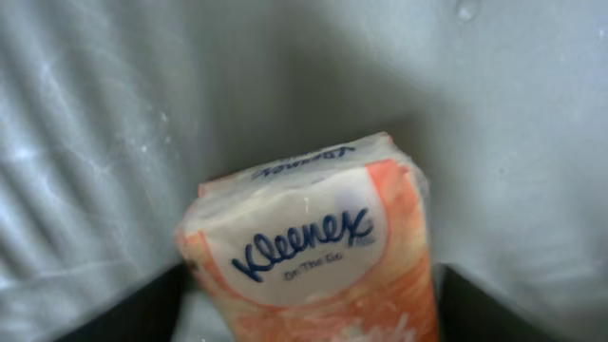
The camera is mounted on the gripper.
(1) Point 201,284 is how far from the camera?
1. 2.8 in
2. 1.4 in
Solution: 1
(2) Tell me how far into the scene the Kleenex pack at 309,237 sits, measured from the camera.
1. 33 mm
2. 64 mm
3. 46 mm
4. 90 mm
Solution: 2
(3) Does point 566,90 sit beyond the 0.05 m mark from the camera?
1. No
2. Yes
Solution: 2
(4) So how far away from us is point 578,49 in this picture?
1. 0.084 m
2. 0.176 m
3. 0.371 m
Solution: 1
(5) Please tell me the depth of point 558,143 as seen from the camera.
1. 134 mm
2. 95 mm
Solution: 2
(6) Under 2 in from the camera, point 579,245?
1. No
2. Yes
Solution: 1
